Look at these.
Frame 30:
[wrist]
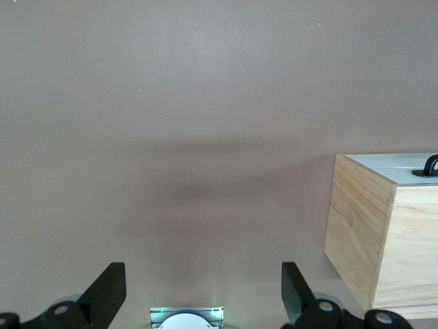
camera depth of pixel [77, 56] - 512 millimeters
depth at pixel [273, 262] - 675 millimeters
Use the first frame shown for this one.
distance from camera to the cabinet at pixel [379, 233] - 440 millimeters
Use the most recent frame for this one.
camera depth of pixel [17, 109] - 538 millimeters
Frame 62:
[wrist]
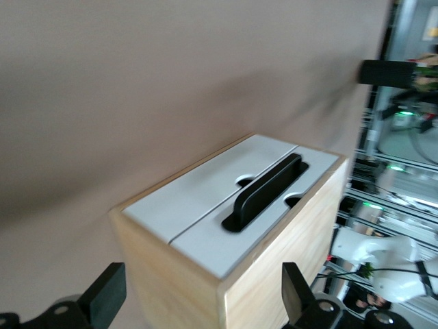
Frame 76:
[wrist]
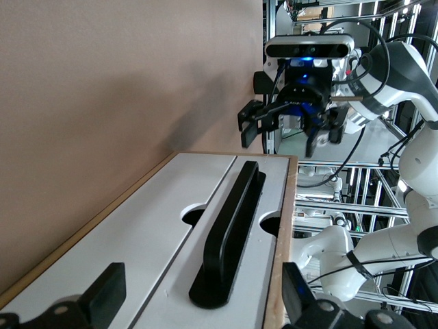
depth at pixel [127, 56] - 332 millimeters
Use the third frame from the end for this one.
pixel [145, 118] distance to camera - 554 millimeters
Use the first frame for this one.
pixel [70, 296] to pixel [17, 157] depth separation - 99 millimeters
